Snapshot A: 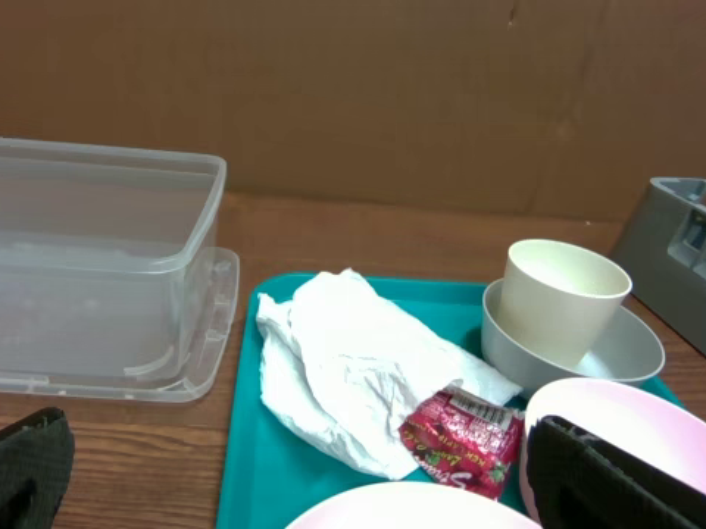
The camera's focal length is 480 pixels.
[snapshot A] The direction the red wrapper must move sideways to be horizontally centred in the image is left.
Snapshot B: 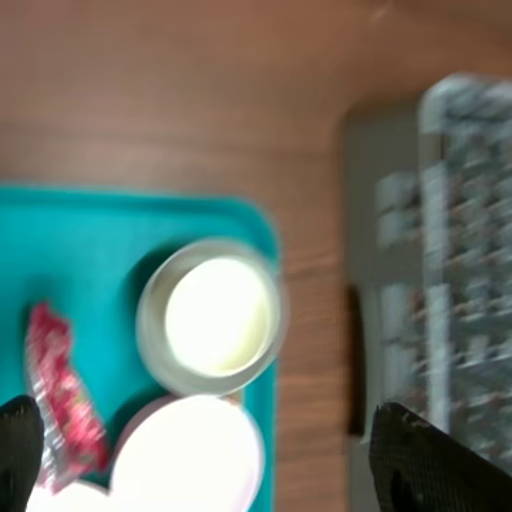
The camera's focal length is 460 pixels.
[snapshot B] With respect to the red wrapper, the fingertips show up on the right side of the frame.
